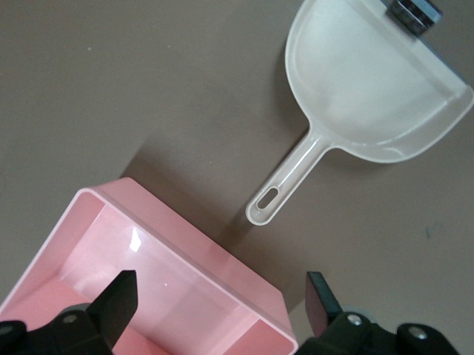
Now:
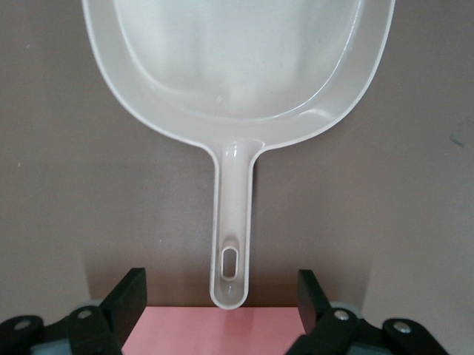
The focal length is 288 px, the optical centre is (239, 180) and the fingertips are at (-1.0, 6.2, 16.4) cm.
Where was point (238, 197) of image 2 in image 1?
[302, 165]
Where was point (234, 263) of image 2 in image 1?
[269, 201]
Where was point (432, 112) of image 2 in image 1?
[427, 204]
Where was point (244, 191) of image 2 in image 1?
[307, 164]
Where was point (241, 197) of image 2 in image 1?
[304, 167]
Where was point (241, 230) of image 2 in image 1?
[289, 185]
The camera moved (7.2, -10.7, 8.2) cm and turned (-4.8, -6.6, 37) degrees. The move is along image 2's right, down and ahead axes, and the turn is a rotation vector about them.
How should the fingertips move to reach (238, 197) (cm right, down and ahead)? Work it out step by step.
Same point in image 1: (302, 165)
Lens distortion: small
With the camera's turn undone = (302, 165) rotated by (4.8, 6.6, -37) degrees = (306, 94)
Shift in y = 94 - 197 = -103 px
Pixels from centre = 94 - 180 = -86 px
Depth = (focal length * move down - pixels from centre * move ahead) / shift = (288 * (-10.7) - (-86) * 8.2) / (-103) = (-3081.6 - (-705.2)) / (-103) = -2376.4 / (-103) = 23.1 cm
Right of the camera = (x - centre x) * depth / focal length = (238 - 239) * 23.1 / 288 = -0.1 cm
Down from the camera = (y - centre y) * depth / focal length = (197 - 180) * 23.1 / 288 = 1.4 cm
Offset = (right, down, depth) - fingertips = (-0.1, 1.4, 23.1) - (-1.0, 6.2, 16.4) = (0.9, -4.8, 6.7) cm
Is that point where the fingertips would close? no
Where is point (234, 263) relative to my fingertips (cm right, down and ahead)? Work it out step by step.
Same point in image 1: (269, 201)
Lens distortion: small
With the camera's turn undone = (269, 201) rotated by (4.8, 6.6, -37) degrees = (300, 145)
Shift in y = 145 - 263 = -118 px
Pixels from centre = 145 - 180 = -35 px
Depth = (focal length * move down - pixels from centre * move ahead) / shift = (288 * (-10.7) - (-35) * 8.2) / (-118) = (-3081.6 - (-287)) / (-118) = -2794.6 / (-118) = 23.7 cm
Right of the camera = (x - centre x) * depth / focal length = (234 - 239) * 23.7 / 288 = -0.4 cm
Down from the camera = (y - centre y) * depth / focal length = (263 - 180) * 23.7 / 288 = 6.8 cm
Offset = (right, down, depth) - fingertips = (-0.4, 6.8, 23.7) - (-1.0, 6.2, 16.4) = (0.6, 0.6, 7.3) cm
Is that point where the fingertips would close? no
